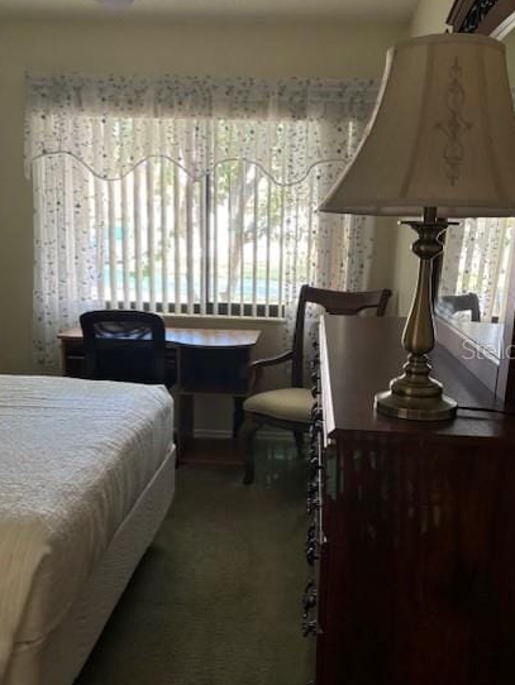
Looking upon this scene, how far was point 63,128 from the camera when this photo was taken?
3.70 m

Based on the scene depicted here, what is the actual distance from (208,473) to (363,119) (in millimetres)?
2217

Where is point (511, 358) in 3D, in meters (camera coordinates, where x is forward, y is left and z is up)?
(1.19, -0.51, -0.03)

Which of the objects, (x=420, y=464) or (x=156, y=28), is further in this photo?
(x=156, y=28)

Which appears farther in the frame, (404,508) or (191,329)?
(191,329)

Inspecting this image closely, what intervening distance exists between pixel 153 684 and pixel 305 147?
2847 millimetres

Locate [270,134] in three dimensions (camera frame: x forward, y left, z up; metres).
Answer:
(3.60, -0.08, 1.23)

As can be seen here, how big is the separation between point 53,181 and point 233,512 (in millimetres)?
2280

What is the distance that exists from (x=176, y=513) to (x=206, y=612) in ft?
2.63

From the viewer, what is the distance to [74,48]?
145 inches

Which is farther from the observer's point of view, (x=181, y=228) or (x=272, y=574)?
(x=181, y=228)

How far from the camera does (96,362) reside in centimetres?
324

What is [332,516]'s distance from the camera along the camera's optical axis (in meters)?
1.07

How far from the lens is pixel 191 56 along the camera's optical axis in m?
3.63

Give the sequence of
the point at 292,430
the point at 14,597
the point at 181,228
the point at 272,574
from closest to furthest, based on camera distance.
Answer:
the point at 14,597
the point at 272,574
the point at 292,430
the point at 181,228

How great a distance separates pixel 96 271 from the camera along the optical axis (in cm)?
384

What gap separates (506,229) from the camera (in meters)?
1.30

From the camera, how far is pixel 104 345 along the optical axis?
3208 millimetres

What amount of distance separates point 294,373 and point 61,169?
1880mm

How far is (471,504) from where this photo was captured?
1.04m

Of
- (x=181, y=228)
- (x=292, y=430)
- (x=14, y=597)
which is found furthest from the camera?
(x=181, y=228)

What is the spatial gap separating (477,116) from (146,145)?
119 inches

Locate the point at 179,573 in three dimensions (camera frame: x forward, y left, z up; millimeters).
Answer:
(2459, 316, -932)
